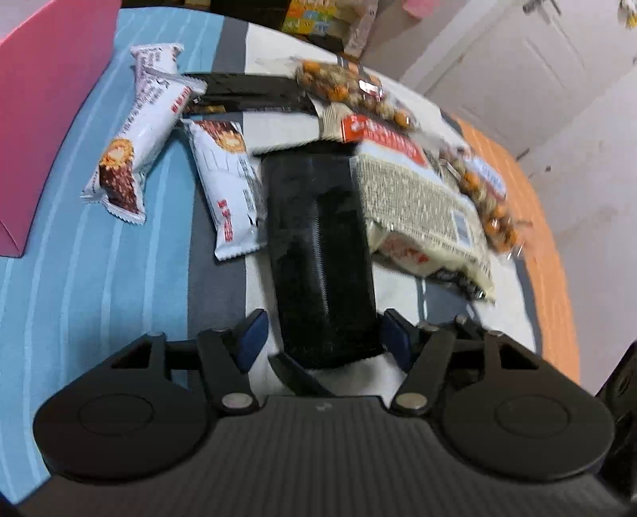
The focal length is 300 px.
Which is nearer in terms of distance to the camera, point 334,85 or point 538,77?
point 334,85

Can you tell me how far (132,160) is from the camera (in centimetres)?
13.4

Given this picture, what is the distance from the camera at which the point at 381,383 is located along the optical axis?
16.8 centimetres

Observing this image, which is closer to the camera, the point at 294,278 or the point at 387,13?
the point at 294,278

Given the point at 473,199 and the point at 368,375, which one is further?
the point at 473,199

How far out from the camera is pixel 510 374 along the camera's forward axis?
0.200 ft

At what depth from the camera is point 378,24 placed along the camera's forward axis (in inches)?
49.57

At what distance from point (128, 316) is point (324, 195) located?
117 mm

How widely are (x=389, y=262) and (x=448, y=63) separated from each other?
1206 mm

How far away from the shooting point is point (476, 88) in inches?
42.65

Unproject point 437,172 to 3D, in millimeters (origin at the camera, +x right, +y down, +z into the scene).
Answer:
(98, -61, 235)

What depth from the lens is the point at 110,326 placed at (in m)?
0.118

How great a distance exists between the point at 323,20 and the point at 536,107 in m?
1.217

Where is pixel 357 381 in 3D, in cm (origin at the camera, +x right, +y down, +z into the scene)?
(2.1, 8.1, 16.2)

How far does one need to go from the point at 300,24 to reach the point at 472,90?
919 millimetres

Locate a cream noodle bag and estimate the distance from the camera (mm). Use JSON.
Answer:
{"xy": [422, 207], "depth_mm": 188}

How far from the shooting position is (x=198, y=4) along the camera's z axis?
1.046 m

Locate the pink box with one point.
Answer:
[40, 100]

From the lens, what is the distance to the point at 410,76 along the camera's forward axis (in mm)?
1087

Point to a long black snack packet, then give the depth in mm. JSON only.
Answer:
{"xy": [319, 247], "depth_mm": 137}
